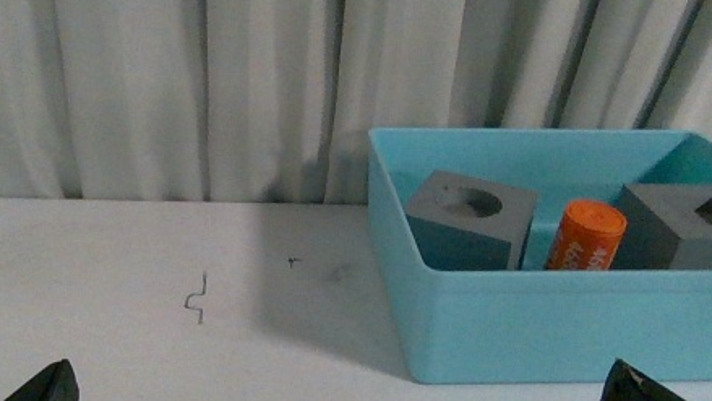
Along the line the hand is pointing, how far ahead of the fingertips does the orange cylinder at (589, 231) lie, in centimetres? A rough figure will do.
approx. 32 centimetres

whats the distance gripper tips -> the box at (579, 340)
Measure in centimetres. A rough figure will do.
approx. 40 centimetres

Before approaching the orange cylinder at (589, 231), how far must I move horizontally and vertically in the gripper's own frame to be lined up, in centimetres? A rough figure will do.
right: 22 centimetres / down: 16 centimetres

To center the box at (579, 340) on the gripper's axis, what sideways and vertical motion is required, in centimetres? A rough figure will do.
right: 20 centimetres / down: 21 centimetres

